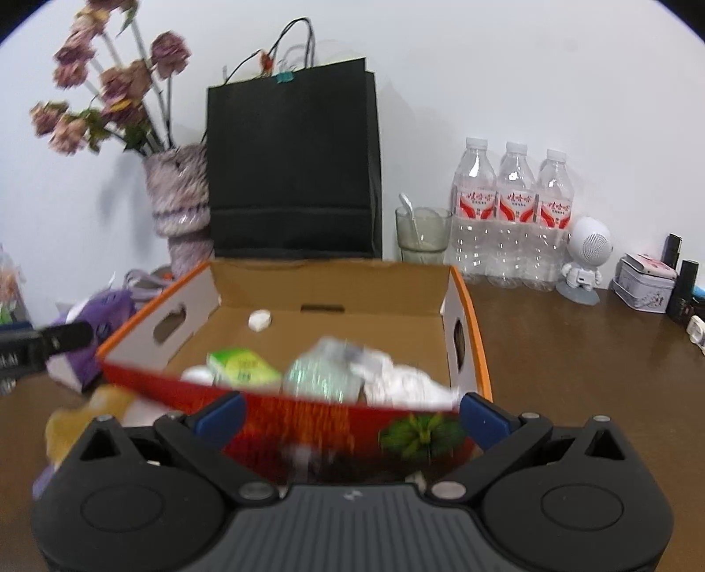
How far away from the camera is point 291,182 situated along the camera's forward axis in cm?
40.7

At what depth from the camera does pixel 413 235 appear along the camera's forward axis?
0.450 meters

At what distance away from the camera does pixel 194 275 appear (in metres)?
0.381

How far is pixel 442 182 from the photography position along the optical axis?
18.38 inches

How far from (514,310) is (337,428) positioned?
0.327 m

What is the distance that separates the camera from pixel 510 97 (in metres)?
0.368

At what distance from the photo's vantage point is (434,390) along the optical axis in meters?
0.254

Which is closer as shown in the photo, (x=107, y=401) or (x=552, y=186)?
(x=107, y=401)

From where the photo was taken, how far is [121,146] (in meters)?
0.528

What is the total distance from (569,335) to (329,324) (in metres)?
0.312

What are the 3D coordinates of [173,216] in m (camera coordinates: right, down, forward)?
(-0.291, -0.163, 0.452)

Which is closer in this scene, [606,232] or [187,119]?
[606,232]

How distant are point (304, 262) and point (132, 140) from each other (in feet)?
1.234

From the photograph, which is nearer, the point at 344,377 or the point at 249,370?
the point at 344,377

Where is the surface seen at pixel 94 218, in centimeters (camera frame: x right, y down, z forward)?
(-69.0, -26.4, 63.7)

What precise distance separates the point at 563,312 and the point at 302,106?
0.462 metres

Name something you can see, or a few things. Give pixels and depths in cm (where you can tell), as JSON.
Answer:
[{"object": "glass", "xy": [423, 232]}, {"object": "tin", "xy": [645, 282]}, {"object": "crumpled clear plastic wrapper", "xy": [335, 369]}, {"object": "small white case", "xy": [258, 319], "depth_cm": 39.3}, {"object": "open cardboard box", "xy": [467, 303], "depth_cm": 28.6}, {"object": "green packet", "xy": [241, 365], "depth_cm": 28.2}]

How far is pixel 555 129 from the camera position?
1.224 ft
